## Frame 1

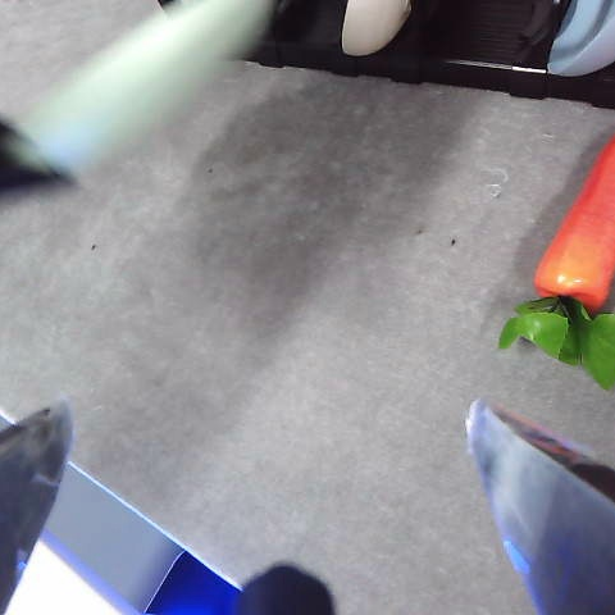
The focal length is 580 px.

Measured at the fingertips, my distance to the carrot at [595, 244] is 26.9 centimetres.
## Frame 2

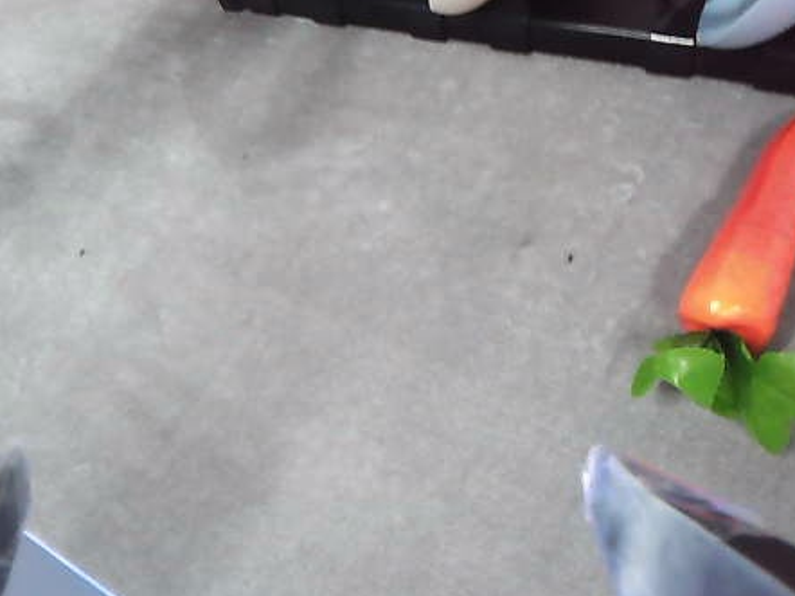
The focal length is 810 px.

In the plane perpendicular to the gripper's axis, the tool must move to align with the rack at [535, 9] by 13.1 centimetres right and 6.5 centimetres up.
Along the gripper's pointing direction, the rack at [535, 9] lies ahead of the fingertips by 39.6 centimetres.
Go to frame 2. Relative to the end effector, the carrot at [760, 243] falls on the right.
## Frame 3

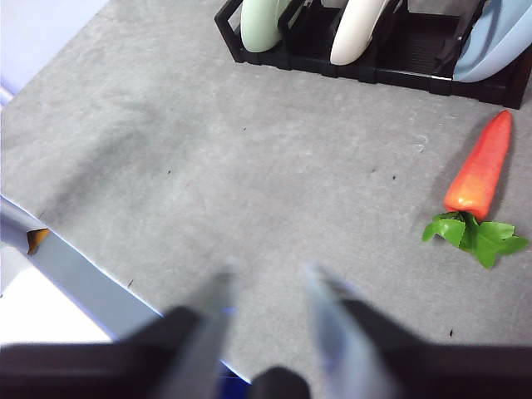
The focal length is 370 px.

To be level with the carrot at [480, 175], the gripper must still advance 22.2 centimetres.
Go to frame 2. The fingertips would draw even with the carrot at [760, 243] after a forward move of 22.4 centimetres.
